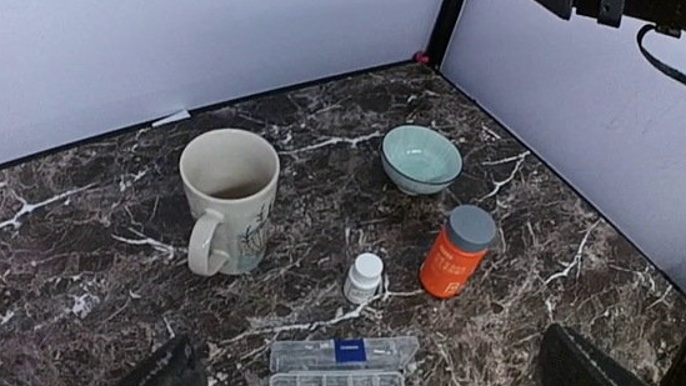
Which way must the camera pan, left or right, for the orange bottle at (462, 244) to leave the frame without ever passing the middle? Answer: left
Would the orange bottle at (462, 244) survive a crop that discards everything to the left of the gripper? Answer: yes
